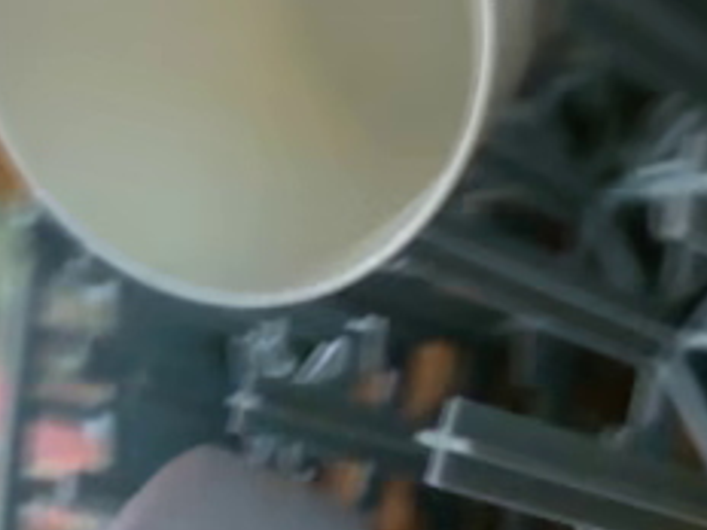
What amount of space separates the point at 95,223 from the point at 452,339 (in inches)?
6.30

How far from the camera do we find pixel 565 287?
0.198 m

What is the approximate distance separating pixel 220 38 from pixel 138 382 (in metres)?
0.277

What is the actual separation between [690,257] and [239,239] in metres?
0.111

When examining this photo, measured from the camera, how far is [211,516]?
22.7cm

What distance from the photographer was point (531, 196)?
0.261 m

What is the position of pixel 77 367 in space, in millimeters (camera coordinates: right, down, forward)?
(-112, 42, 412)

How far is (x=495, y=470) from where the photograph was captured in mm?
153

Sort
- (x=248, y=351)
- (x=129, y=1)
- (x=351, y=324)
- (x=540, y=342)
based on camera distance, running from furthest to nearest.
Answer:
(x=248, y=351)
(x=351, y=324)
(x=540, y=342)
(x=129, y=1)

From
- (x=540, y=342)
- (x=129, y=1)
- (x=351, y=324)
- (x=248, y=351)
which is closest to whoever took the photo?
(x=129, y=1)

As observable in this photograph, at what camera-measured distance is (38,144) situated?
0.152 metres

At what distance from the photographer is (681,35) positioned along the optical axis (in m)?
0.164

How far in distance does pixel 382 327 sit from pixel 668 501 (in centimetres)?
16.5

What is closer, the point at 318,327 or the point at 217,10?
the point at 217,10

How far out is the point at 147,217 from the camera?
0.154 meters

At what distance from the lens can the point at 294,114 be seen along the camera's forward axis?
6.40 inches

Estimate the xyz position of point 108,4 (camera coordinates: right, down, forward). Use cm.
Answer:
(-3.6, -3.9, 15.5)

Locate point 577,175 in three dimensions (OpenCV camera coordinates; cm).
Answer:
(5.8, -2.3, 25.2)

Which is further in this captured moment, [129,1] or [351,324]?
[351,324]

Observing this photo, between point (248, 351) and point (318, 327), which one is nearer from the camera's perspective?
point (318, 327)

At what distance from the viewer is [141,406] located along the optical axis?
0.407 m

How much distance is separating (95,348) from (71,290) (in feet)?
0.120

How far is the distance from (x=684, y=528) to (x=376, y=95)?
92mm
